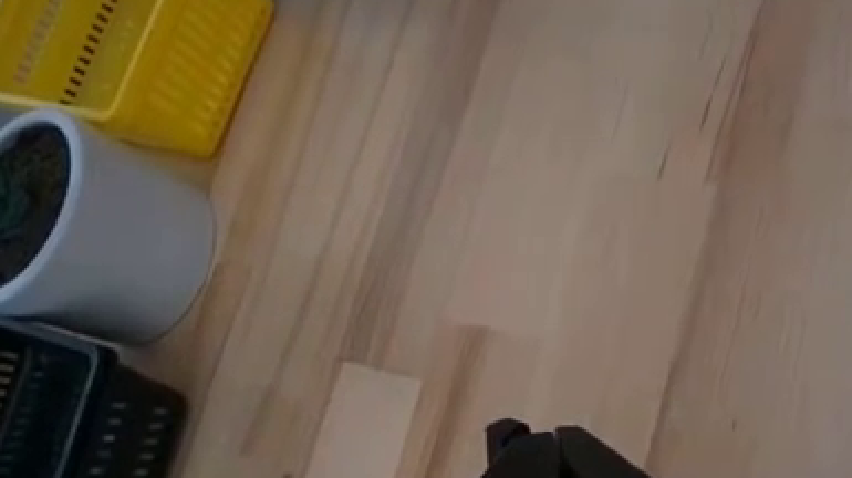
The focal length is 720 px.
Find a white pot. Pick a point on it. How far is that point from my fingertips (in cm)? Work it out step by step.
Where the fingertips would meet: pixel (562, 466), depth ≈ 11.0 cm
White pot: pixel (109, 282), depth ≈ 31.2 cm
Forward = object depth − fingertip depth = 31.2 − 11.0 = 20.2 cm
Right of the fingertips ≈ -18.0 cm
Down from the fingertips ≈ -4.5 cm
Straight-line distance = √(forward² + right² + down²) = √(20.2² + (-18.0)² + (-4.5)²) = 27.4 cm
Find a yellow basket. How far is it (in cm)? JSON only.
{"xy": [129, 16], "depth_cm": 42.3}
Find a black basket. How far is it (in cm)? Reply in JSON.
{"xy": [21, 445], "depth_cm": 37.5}
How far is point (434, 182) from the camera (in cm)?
30.5
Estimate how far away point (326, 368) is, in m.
0.306
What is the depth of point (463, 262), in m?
0.289
